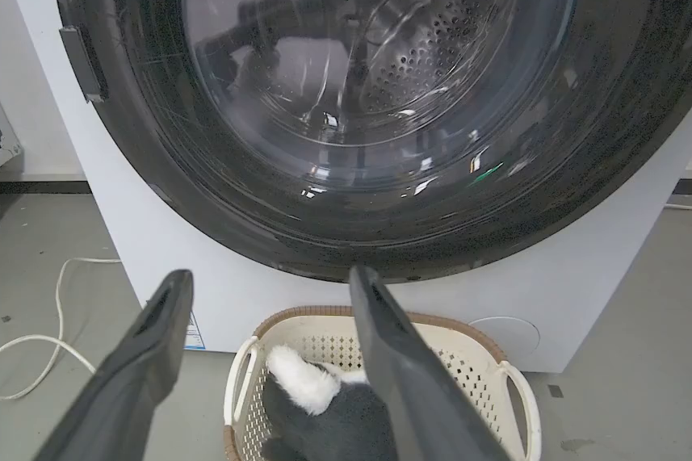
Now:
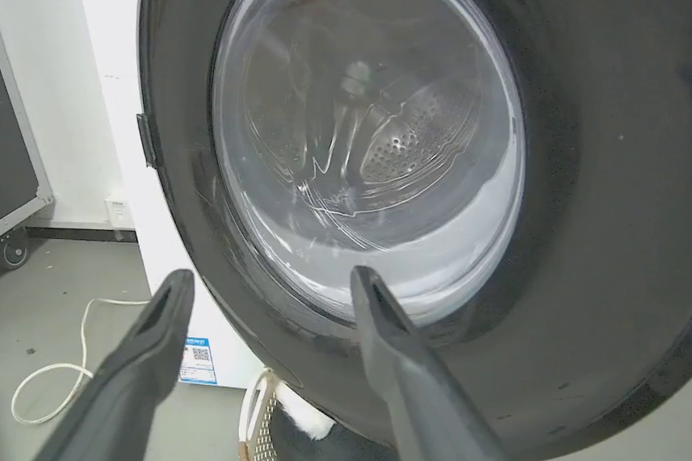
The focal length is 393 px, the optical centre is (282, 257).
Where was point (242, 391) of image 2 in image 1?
[230, 359]
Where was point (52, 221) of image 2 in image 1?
[23, 174]
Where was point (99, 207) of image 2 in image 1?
[71, 156]
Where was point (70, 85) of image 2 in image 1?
[19, 15]
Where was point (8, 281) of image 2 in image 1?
out of view
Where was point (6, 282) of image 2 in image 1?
out of view
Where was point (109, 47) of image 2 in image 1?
out of view
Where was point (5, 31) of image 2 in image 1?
out of view
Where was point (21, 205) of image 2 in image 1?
out of view
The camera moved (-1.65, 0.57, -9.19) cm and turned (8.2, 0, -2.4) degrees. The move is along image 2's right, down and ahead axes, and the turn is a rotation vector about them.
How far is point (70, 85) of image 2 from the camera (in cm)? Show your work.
Match in image 1: (19, 15)
Lens distortion: too large to triangulate
Estimated depth: about 103.7 cm
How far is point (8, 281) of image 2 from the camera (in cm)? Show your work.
Match in image 1: out of view, so can't triangulate
Estimated depth: about 111.7 cm
